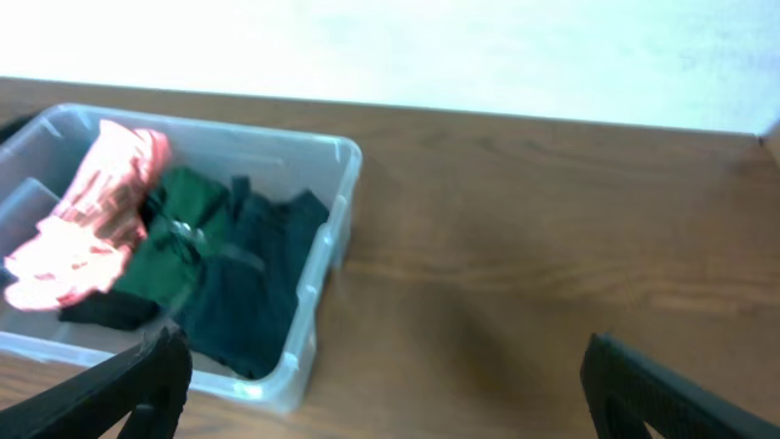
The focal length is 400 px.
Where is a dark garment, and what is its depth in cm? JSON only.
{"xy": [234, 317], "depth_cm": 36.8}
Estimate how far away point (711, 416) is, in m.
0.060
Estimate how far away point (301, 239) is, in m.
0.456
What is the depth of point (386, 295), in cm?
46.5
